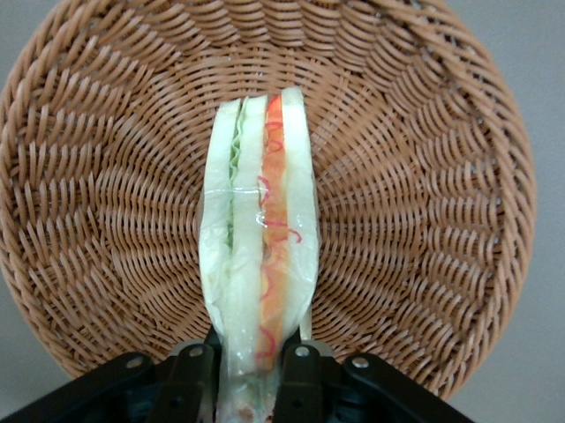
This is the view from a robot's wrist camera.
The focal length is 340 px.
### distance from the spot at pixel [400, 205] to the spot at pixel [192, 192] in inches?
5.3

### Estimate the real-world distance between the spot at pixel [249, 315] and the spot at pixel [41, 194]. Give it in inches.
6.3

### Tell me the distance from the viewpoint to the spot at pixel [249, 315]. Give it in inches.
5.0

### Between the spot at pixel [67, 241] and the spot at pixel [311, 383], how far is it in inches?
7.8

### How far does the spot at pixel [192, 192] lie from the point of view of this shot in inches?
8.8

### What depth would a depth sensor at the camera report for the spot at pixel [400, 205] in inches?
8.4

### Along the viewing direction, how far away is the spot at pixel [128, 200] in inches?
8.9

